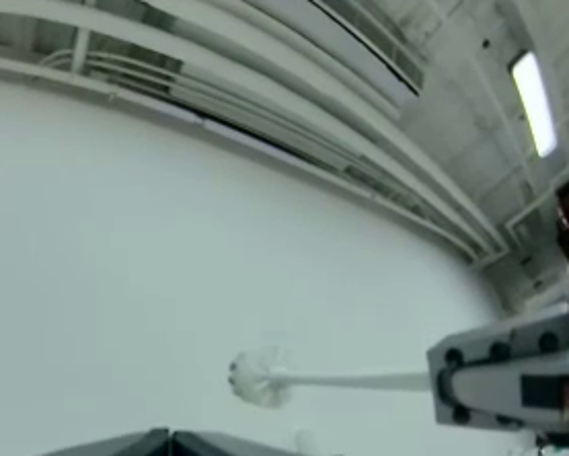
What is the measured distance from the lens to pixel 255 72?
4.349ft

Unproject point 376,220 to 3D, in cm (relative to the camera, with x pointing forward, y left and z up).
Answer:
(219.1, -61.2, 5.5)

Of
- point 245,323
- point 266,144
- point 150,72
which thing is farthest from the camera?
point 266,144

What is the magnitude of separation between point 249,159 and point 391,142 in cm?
91.4

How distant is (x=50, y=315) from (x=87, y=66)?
1057 mm

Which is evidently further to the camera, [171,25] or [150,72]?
[150,72]

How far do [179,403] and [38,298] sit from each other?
16.17 inches

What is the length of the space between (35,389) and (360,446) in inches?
38.30

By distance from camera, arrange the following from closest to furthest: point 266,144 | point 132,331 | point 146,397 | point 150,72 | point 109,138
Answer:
point 146,397
point 132,331
point 109,138
point 150,72
point 266,144

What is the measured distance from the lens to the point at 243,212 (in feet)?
4.042

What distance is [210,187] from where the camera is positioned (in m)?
1.200

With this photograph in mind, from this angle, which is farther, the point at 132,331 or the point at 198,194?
the point at 198,194

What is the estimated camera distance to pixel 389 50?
1.580 metres

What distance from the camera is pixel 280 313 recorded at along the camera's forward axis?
1.013 m

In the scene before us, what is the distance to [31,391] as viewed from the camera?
392 millimetres

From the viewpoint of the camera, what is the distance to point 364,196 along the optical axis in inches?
83.39

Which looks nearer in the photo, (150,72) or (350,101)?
(150,72)

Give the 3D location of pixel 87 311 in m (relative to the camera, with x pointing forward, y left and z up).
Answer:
(0.578, 0.434, -0.179)

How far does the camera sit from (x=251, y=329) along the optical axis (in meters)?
0.884

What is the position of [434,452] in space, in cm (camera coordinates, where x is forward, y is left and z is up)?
(116.1, -72.2, -89.6)

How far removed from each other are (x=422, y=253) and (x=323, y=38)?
1680 millimetres

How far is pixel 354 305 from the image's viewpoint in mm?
1356

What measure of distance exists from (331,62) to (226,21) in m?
0.557
